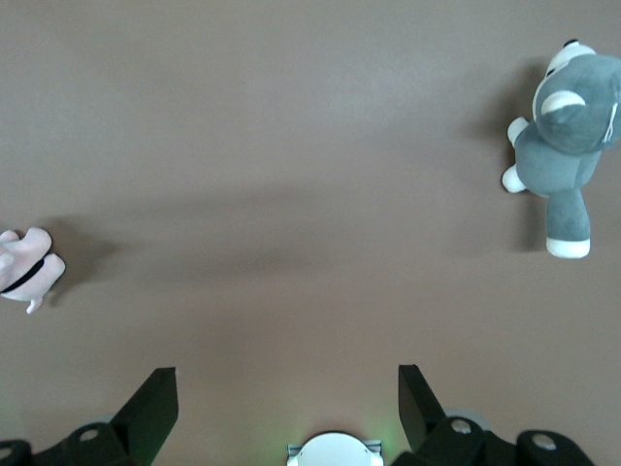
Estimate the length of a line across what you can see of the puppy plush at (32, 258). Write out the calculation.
Physical size ≈ 14.7 cm
Endpoints: (32, 227), (32, 312)
Apparent size = 312 − 227 = 85 px
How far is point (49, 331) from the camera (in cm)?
68.4
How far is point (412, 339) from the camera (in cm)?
66.9
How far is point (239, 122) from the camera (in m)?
0.582
